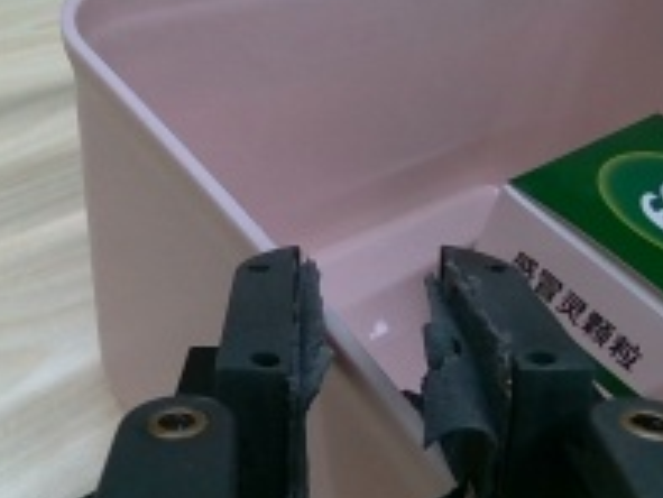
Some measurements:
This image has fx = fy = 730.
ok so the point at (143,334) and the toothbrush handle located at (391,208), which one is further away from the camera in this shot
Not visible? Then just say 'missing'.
missing
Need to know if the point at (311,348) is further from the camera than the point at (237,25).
No.
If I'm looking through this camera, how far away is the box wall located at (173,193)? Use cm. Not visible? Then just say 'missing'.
12.2
